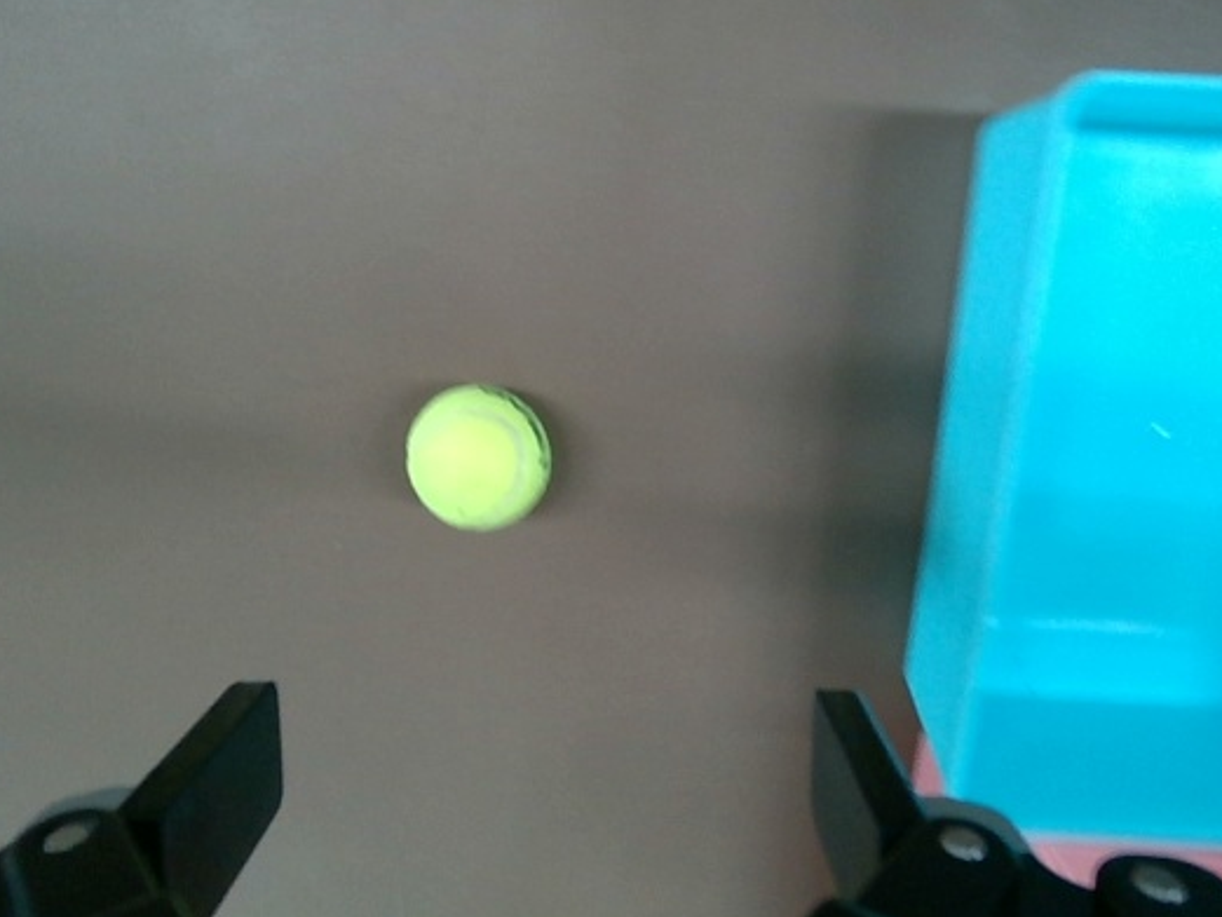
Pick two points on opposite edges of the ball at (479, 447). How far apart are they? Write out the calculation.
Physical span ≈ 6.9 cm
Edge pixels: (479, 385), (479, 531)
Span in pixels = 531 - 385 = 146 px
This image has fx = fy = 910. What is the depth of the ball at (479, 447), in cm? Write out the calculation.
Depth = focal length · physical span / span in pixels = 910 · 6.9 / 146 = 43.0 cm
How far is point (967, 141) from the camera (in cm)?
43.9
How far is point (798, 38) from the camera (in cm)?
43.0
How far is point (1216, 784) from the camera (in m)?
0.412
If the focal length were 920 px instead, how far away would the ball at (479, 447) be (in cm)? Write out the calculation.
Depth = focal length · physical span / span in pixels = 920 · 6.9 / 146 = 43.5 cm
